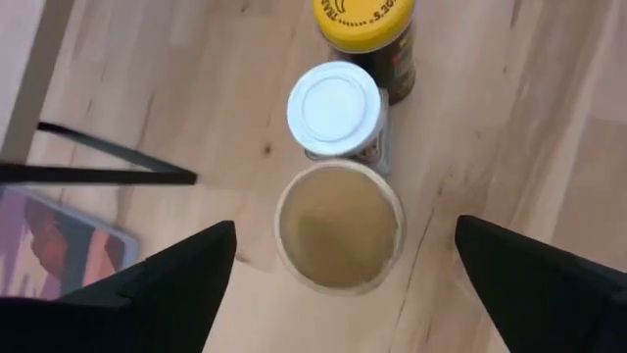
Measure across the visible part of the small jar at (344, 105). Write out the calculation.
Real size ≈ 4.3 cm
Edge pixels: (334, 157), (353, 64)
Size in the image = √((353 − 334)² + (157 − 64)²) = 95 px
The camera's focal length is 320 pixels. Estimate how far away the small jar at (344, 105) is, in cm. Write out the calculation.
Distance = focal length × real size ÷ size in the image = 320 × 4.3 ÷ 95 = 14.5 cm
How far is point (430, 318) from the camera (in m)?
0.227
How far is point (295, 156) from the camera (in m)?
0.265
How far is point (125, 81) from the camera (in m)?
0.321
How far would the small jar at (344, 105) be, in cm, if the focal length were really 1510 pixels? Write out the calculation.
Distance = focal length × real size ÷ size in the image = 1510 × 4.3 ÷ 95 = 68.3 cm
